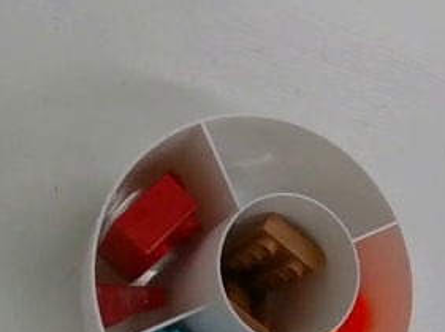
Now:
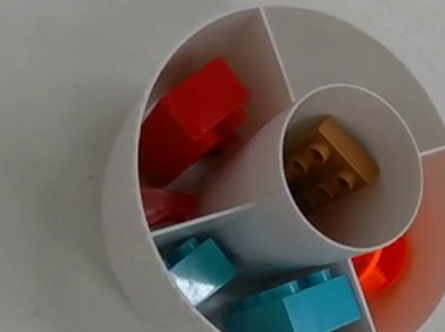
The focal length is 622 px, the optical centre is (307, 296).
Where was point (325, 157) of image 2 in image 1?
[273, 251]
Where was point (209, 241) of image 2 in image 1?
[176, 331]
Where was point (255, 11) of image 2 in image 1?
[198, 127]
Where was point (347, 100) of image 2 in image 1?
[285, 202]
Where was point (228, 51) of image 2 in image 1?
[178, 163]
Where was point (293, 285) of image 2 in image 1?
out of view
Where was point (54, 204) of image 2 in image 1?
[42, 300]
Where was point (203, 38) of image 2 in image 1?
[151, 158]
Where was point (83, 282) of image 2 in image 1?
out of view
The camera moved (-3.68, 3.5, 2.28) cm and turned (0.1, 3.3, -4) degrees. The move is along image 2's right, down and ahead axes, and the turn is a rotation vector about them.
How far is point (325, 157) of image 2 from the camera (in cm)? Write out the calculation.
Match in image 1: (273, 251)
Lens distortion: small
Without the rotation = (273, 251) rotated by (-0.1, -3.3, 4) degrees = (240, 248)
Shift in y = 248 − 157 = 91 px
Pixels from centre = 248 − 296 = -48 px
Depth = (focal length × move down − pixels from centre × move ahead) ÷ shift = (622 × 3.5 − (-48) × 2.28) ÷ 91 = (2177 − (-109.44)) ÷ 91 = 2286.44 ÷ 91 = 25.1 cm
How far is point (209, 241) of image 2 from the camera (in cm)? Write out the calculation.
Match in image 1: (176, 331)
Lens distortion: small
Without the rotation = (176, 331) rotated by (-0.1, -3.3, 4) degrees = (136, 322)
Shift in y = 322 − 241 = 81 px
Pixels from centre = 322 − 296 = 26 px
Depth = (focal length × move down − pixels from centre × move ahead) ÷ shift = (622 × 3.5 − 26 × 2.28) ÷ 81 = (2177 − 59.28) ÷ 81 = 2117.72 ÷ 81 = 26.1 cm
